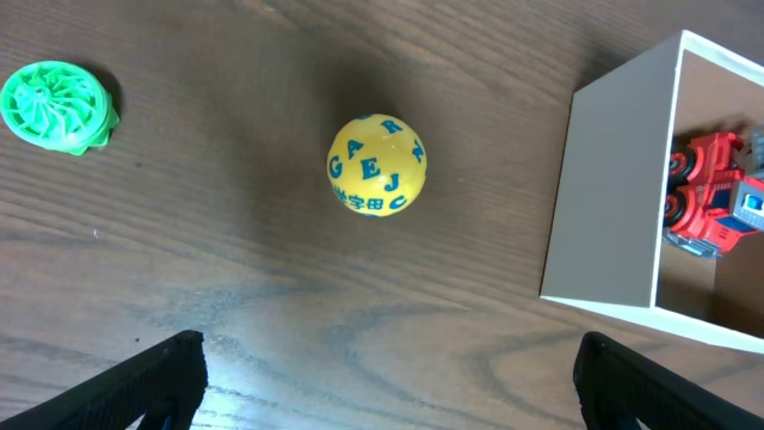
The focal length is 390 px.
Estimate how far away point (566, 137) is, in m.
0.34
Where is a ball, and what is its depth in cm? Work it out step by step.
Position in the image: (377, 157)
Endpoints: (377, 115), (377, 215)
Apparent span = 215 - 115 = 100 px
Actual span ≈ 6.2 cm
Distance = focal length × actual span / apparent span = 390 × 6.2 / 100 = 24.2 cm
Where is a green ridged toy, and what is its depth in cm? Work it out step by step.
Position in the image: (56, 109)
Endpoints: (39, 146), (79, 67)
Apparent span = √((79 - 39)² + (146 - 67)²) = 89 px
Actual span ≈ 5.2 cm
Distance = focal length × actual span / apparent span = 390 × 5.2 / 89 = 22.8 cm
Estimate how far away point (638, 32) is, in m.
0.38
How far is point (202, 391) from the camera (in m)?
0.10
